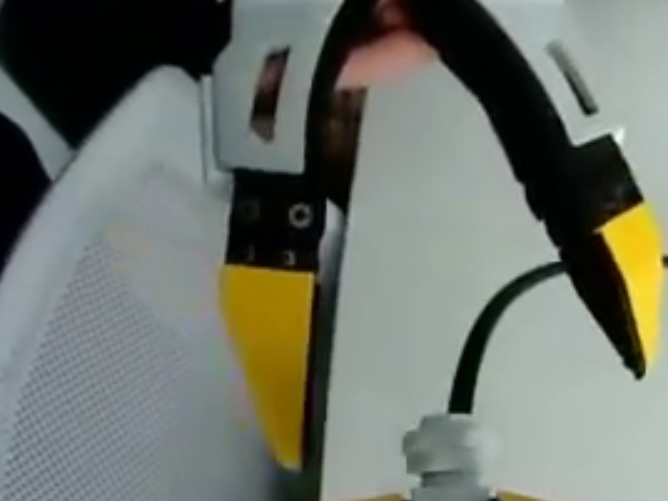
| depth at the spot at [208, 397] | 289 mm. |
| depth at the spot at [656, 95] | 352 mm. |
| depth at the spot at [360, 153] | 402 mm. |
| depth at the spot at [352, 310] | 329 mm. |
| depth at the spot at [11, 392] | 213 mm. |
| depth at the spot at [26, 367] | 223 mm. |
| camera range to the spot at [8, 427] | 208 mm. |
| the spot at [360, 153] → the spot at [8, 427] length | 307 mm. |
